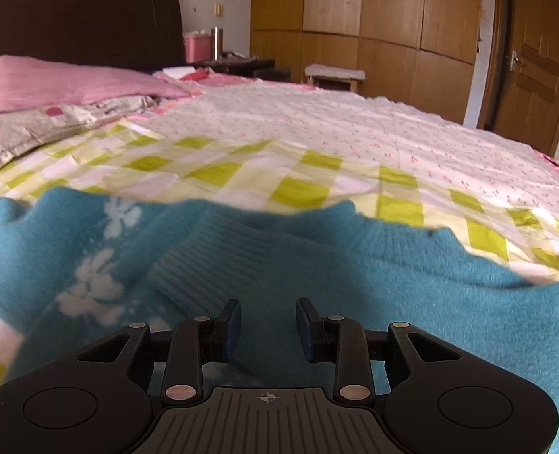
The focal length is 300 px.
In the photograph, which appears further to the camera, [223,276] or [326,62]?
[326,62]

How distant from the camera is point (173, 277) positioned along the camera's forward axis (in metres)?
0.188

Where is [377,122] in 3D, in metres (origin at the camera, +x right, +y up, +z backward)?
(0.242, 0.258, -0.673)

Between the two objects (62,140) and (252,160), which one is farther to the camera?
(62,140)

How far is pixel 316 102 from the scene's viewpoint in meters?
0.814

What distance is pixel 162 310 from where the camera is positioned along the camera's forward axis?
0.568 ft

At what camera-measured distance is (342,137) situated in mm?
533

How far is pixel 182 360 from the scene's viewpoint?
67 mm

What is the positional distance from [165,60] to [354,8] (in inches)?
53.38

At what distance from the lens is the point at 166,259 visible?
0.653ft

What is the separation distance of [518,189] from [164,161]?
604 millimetres

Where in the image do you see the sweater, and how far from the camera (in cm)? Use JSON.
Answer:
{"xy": [387, 289], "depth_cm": 19.3}

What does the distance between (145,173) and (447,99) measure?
2112 mm

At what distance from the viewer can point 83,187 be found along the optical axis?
318mm

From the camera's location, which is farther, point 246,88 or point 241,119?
point 246,88

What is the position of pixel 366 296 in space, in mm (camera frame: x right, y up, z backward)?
(57, -46, -186)

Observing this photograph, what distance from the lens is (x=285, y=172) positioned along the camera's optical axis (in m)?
0.364

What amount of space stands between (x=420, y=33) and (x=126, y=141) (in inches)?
78.63
